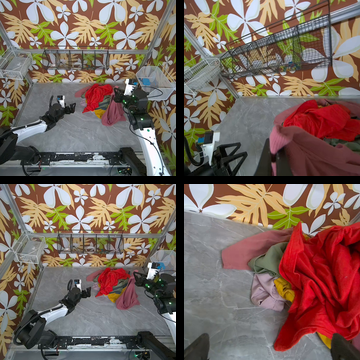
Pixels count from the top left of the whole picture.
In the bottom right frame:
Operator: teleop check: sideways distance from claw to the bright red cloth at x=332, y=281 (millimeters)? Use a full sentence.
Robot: The arm's lateral step to align the jaws with the bright red cloth at x=332, y=281 is 116 millimeters right.
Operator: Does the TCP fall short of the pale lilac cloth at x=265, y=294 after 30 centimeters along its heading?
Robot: No
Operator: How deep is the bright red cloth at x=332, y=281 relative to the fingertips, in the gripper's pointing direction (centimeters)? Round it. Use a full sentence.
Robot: The axial distance from the jaws to the bright red cloth at x=332, y=281 is 13 centimeters.
